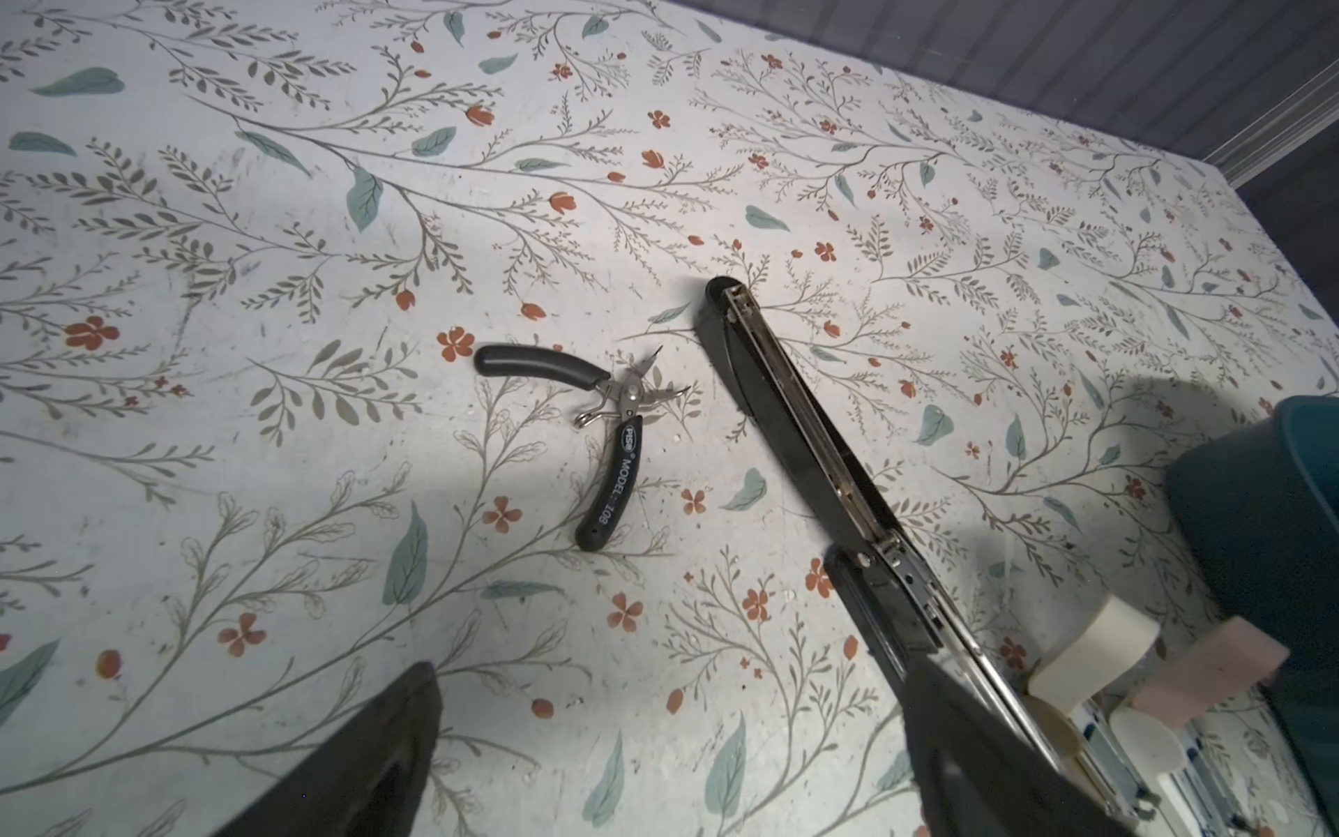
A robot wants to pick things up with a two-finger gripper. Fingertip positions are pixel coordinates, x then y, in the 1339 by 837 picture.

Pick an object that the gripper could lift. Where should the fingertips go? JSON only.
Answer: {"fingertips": [[457, 384], [651, 448]]}

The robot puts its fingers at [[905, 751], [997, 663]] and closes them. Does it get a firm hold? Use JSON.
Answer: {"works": false, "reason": "off_balance"}

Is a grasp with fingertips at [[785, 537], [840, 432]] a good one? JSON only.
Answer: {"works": true}

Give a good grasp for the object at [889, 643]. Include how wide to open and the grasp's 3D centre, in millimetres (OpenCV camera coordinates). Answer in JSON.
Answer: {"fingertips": [[783, 552], [903, 518]], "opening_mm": 71, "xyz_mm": [84, 52, 223]}

